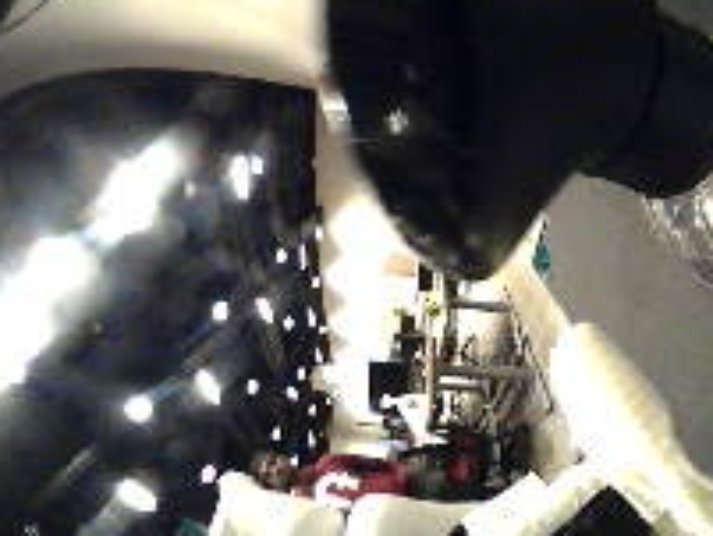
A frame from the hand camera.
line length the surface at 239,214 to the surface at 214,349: 218 centimeters.
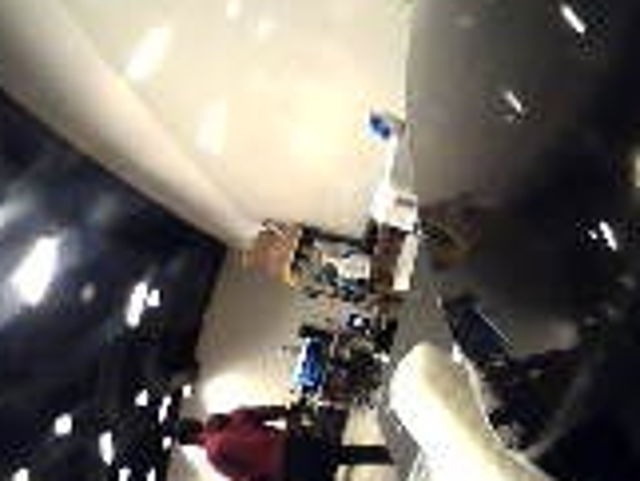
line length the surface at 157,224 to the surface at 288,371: 347 centimeters.
